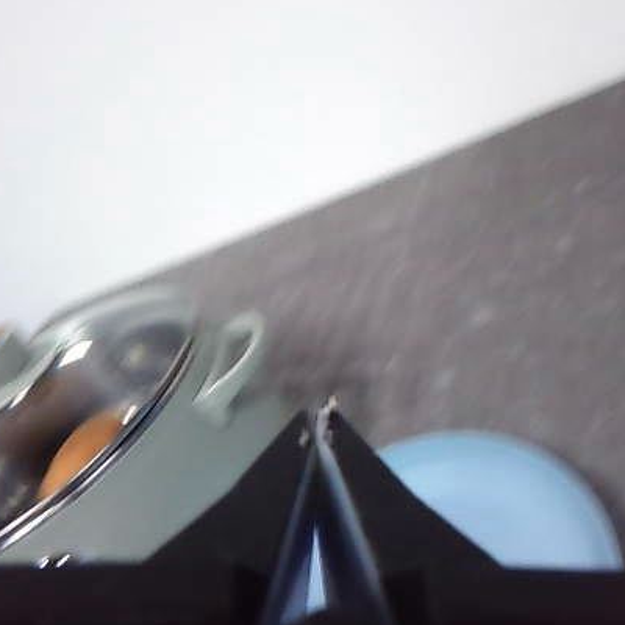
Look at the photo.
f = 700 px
Which way, and how far, should the hand shift sideways to be centered on the plate near (491, 497)? [inches]
right 3.6 inches

How far forward until the jaws are level with the plate near (491, 497)? [inches]
7.6 inches

